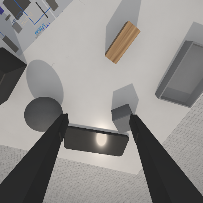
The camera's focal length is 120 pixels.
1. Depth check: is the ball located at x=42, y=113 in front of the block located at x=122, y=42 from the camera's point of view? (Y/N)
N.
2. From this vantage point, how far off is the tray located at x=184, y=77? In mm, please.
219 mm.
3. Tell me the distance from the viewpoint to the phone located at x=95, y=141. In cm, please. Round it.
30 cm.
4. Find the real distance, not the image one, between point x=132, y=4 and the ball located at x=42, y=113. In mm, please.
216 mm.
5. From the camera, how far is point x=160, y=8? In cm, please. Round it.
17 cm.
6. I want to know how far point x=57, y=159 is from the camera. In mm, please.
1329 mm.
